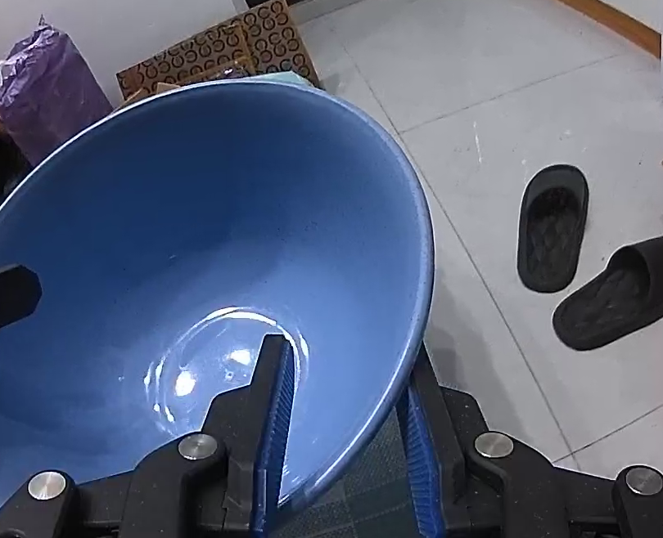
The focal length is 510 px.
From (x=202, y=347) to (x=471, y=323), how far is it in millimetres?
631

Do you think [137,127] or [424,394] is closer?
[424,394]

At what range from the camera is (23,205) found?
0.562 feet

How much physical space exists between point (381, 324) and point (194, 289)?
9.3 centimetres

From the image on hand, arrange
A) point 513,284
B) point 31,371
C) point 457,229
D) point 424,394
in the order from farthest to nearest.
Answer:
point 457,229 → point 513,284 → point 31,371 → point 424,394

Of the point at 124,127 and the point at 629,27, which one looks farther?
the point at 629,27

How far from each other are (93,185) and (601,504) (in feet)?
0.646

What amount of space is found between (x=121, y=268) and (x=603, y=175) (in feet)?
2.981

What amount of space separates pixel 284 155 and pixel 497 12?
1545mm

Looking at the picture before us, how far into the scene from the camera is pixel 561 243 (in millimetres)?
778

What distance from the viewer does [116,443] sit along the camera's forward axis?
0.170 m

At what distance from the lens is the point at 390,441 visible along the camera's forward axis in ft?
0.716

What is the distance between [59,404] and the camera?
16.5cm

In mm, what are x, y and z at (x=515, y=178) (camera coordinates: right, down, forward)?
(361, -173, 930)

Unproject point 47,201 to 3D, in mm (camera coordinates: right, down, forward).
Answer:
(-114, -25, 178)

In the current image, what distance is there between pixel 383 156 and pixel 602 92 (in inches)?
44.02

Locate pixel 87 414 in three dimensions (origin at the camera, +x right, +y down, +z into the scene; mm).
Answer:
(-93, 57, 171)

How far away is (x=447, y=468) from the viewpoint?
0.253 feet

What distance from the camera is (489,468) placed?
0.245ft

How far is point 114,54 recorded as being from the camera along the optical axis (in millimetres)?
1160

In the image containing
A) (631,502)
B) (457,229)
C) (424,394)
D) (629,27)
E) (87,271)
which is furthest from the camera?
(629,27)

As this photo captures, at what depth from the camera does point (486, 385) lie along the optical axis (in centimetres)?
69.4

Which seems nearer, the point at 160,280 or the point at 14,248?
the point at 14,248
